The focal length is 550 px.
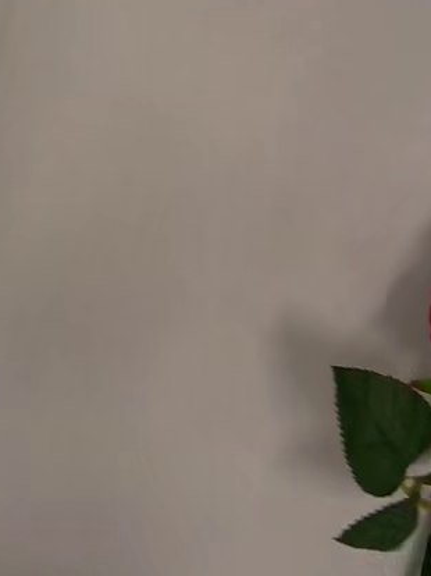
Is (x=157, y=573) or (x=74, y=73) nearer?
(x=74, y=73)

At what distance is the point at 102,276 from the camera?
0.843ft

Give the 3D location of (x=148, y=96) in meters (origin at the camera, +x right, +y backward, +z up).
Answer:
(-0.028, -0.222, 0.079)

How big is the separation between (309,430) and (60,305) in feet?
0.45

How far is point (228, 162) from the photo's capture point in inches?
8.96

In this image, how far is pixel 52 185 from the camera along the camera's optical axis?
0.800 feet

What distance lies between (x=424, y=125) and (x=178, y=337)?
0.14 metres

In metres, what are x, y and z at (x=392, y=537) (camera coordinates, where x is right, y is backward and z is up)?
(0.085, -0.271, -0.120)

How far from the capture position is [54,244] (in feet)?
0.83

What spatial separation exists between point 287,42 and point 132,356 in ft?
0.52

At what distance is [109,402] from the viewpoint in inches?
11.19

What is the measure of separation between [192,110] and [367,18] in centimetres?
7.3

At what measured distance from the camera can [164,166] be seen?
23.2 centimetres

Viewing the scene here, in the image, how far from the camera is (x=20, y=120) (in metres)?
0.23

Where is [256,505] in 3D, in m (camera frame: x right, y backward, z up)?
(0.021, -0.294, -0.116)

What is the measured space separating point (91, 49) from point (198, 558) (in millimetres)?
275

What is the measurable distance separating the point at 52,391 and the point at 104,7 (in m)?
0.19

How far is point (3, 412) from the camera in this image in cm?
29.9

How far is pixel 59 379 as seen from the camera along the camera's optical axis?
0.28 m
